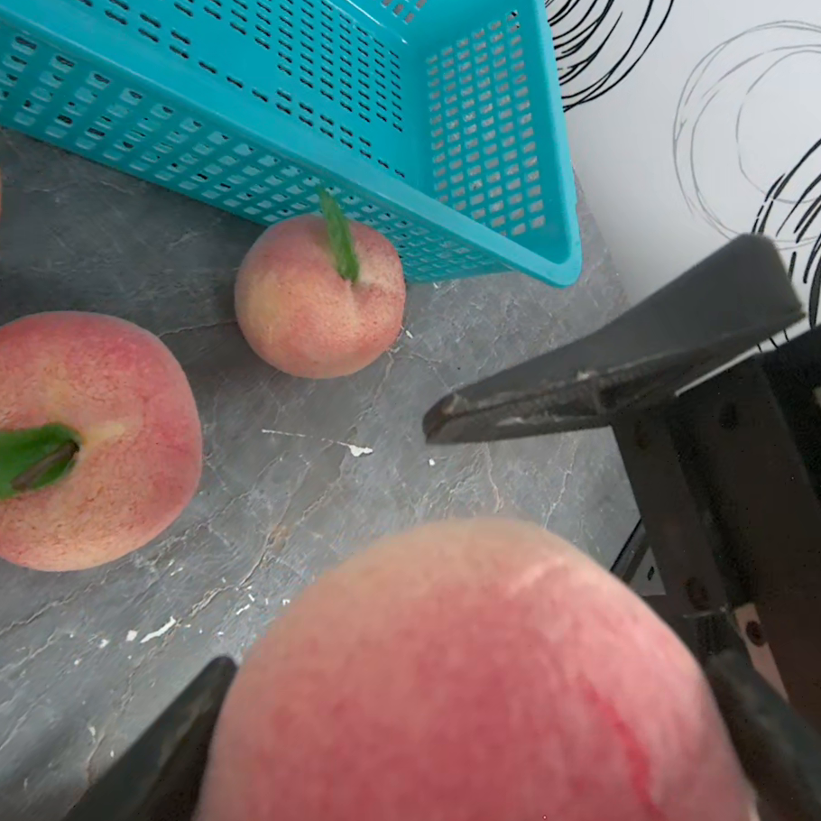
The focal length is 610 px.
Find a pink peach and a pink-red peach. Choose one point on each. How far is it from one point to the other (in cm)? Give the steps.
Pink peach: pixel (318, 323), depth ≈ 26.5 cm
Pink-red peach: pixel (468, 718), depth ≈ 6.7 cm
Difference in the image plane ≈ 8.1 cm
Depth difference = 26.5 − 6.7 = 19.8 cm
Total distance = √(difference in the image plane² + depth difference²) = √(8.1² + 19.8²) = 21.4 cm
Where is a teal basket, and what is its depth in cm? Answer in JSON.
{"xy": [263, 30], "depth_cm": 36.8}
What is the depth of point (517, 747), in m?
0.066
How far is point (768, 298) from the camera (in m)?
0.121
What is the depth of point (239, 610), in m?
0.266
